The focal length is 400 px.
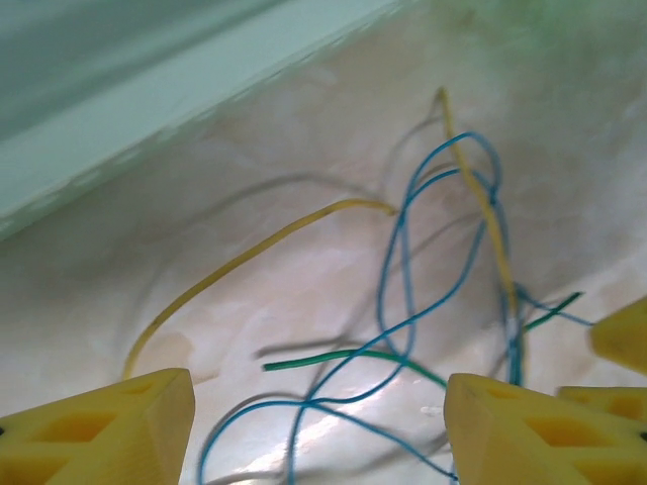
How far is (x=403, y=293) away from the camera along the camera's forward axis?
185mm

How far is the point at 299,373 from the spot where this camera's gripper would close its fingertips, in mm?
80

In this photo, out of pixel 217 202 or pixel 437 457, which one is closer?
pixel 217 202

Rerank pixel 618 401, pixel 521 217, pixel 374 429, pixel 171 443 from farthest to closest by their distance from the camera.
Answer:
pixel 521 217
pixel 374 429
pixel 618 401
pixel 171 443

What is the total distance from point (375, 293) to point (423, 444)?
77mm

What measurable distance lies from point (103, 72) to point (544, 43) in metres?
0.215

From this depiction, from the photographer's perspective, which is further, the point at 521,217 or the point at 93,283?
the point at 521,217

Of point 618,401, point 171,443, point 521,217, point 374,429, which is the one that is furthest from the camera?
point 521,217

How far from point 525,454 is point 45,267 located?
0.157m

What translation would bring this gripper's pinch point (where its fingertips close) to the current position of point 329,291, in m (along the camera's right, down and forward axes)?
(0.005, -0.014, 0.081)

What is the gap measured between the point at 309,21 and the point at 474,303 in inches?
6.16

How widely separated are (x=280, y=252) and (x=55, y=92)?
10.2 centimetres

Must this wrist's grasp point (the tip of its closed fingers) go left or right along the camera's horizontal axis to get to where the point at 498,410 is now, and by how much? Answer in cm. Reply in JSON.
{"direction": "right", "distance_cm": 3.2}

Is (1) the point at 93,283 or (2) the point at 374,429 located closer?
(1) the point at 93,283

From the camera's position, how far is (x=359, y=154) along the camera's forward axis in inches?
7.05

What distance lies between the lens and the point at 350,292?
0.583 ft

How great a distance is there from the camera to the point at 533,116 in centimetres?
20.8

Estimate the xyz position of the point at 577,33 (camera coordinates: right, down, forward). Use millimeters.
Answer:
(144, -117, 217)

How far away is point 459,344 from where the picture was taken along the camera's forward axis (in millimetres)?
194

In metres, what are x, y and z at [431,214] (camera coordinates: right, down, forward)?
(0.055, -0.015, 0.190)

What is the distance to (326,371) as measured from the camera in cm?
17.4

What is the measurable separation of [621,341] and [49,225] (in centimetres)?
23.2

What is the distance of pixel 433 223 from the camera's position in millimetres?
190

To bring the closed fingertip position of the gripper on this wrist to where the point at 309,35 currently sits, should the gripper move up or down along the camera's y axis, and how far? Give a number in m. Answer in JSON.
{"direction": "up", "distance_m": 0.080}

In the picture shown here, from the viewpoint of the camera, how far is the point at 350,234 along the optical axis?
178 mm

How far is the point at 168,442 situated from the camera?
0.266 ft

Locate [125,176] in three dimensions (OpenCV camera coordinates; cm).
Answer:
(-7.3, -2.7, 15.1)
